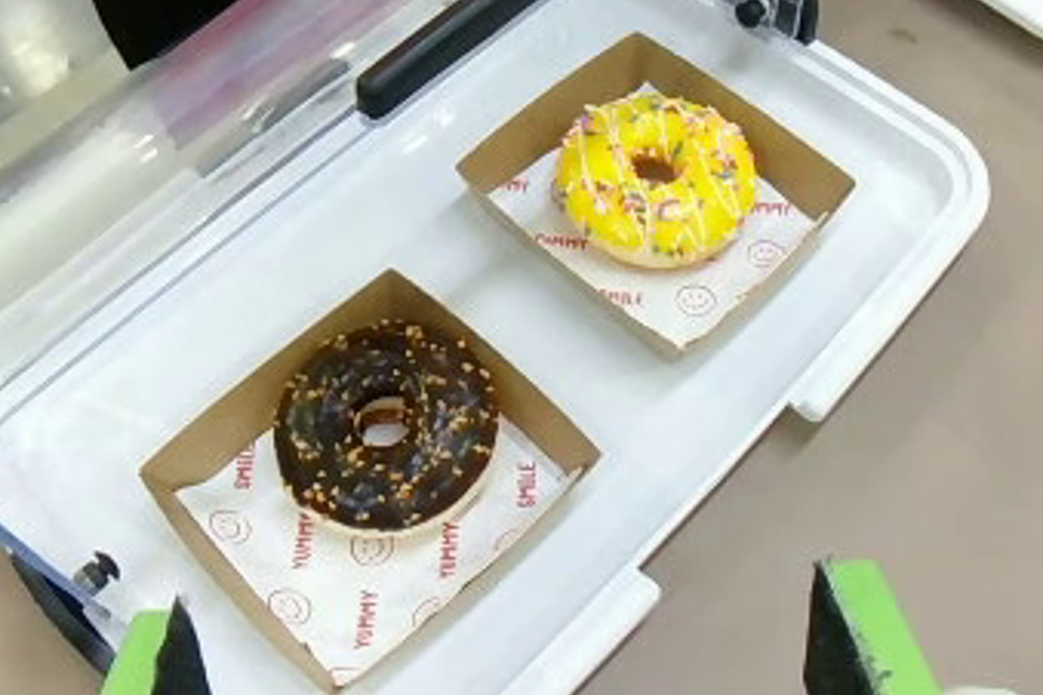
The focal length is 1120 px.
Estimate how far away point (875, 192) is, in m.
0.527
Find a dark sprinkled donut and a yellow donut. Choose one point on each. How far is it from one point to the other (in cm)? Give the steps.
Dark sprinkled donut: at (392, 373), depth ≈ 46.3 cm
Yellow donut: at (656, 173), depth ≈ 52.0 cm
Gap in the image plane ≈ 14.9 cm
Depth gap = 52.0 - 46.3 = 5.7 cm
Total distance = sqrt(gap in the image plane^2 + depth gap^2) = sqrt(14.9^2 + 5.7^2) = 16.0 cm
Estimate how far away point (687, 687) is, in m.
0.416
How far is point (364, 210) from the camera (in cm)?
53.9
